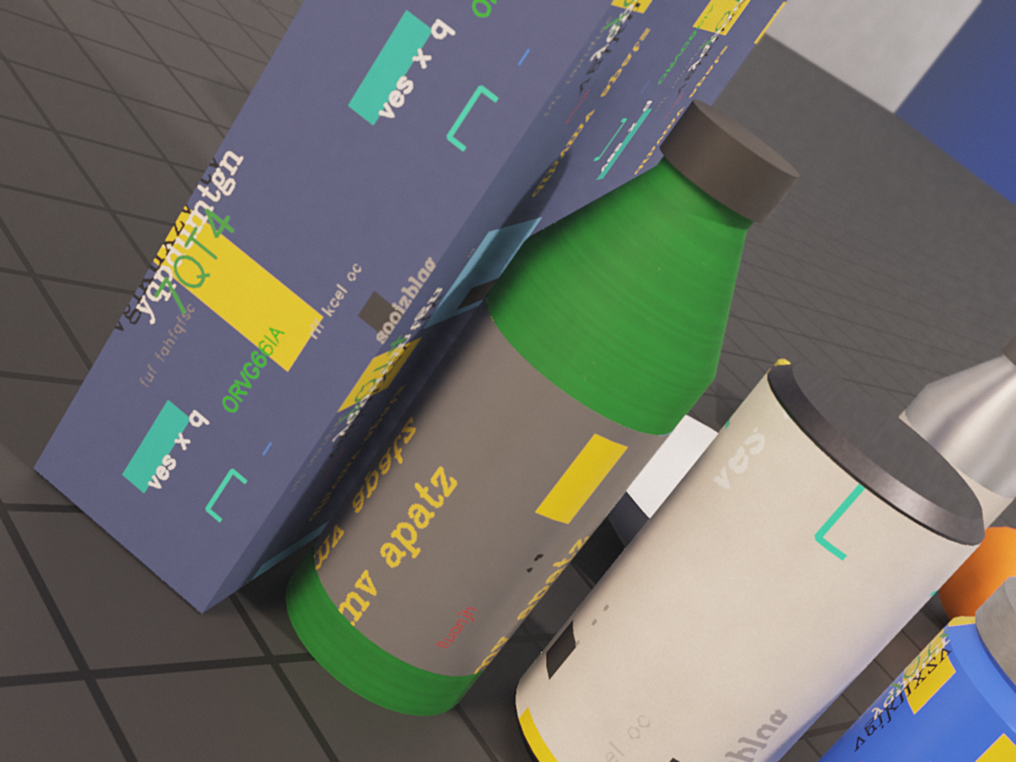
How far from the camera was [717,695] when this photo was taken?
328 millimetres

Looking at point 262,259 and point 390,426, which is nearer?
point 262,259

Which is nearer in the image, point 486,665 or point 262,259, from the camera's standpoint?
point 262,259

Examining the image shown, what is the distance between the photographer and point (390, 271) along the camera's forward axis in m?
0.29

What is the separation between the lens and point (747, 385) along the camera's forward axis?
2.580 feet

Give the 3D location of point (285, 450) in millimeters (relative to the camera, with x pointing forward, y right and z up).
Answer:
(310, -51, -16)

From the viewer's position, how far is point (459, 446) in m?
0.32

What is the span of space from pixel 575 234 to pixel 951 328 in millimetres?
1241

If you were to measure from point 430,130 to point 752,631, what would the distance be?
14.0 centimetres

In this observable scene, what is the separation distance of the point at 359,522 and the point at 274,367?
1.95 inches

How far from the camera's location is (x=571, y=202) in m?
0.37

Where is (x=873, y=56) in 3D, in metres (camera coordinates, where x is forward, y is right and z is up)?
(4.963, 1.342, 1.193)

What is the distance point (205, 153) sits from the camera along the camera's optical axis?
57.9 cm

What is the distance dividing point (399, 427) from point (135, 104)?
0.30 metres

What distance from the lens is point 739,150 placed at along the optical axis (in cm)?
29.4

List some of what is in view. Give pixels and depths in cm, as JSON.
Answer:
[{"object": "bottle", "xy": [535, 422], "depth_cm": 30.7}]

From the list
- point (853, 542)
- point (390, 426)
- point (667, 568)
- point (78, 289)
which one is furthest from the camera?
point (78, 289)

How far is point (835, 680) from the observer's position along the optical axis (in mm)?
331
